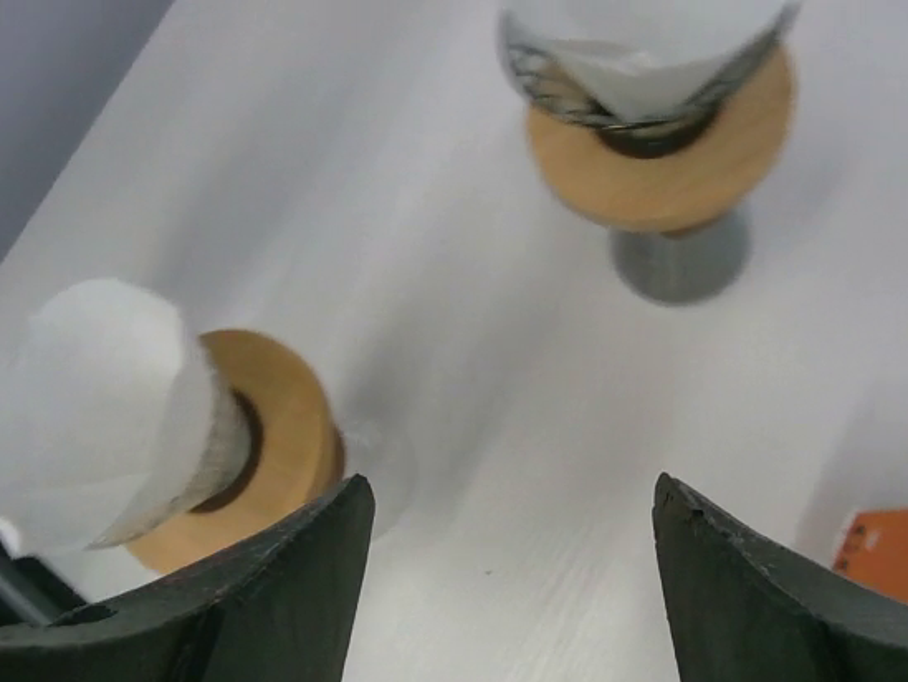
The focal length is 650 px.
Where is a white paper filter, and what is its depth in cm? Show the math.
Location: (108, 388)
Opposite edges: (115, 280), (115, 542)
Apparent span = 542 − 280 = 262 px
Physical span ≈ 9.4 cm
Depth = focal length × physical span ÷ apparent span = 650 × 9.4 ÷ 262 = 23.3 cm
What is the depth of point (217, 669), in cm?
7.2
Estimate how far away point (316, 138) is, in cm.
52.4
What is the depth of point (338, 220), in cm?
49.7
